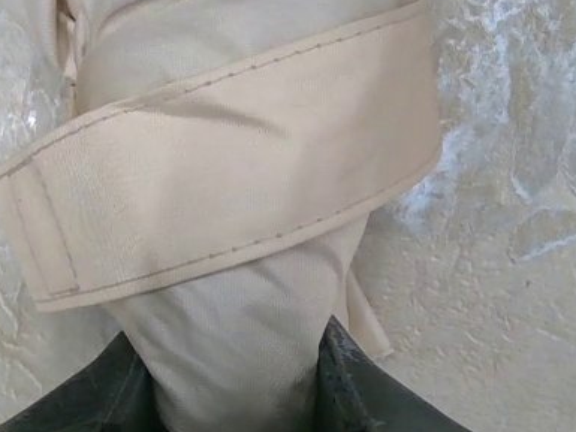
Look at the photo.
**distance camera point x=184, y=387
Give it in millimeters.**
Close to 104 millimeters.

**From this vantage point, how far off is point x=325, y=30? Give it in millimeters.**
101 millimeters, roughly.

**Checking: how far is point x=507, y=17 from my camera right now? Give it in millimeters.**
That's 151 millimeters.

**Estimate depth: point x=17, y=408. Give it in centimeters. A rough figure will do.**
Depth: 16 centimeters.

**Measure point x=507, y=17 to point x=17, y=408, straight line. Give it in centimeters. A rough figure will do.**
Around 15 centimeters, point to point.

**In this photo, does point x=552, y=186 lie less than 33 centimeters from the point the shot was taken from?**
Yes

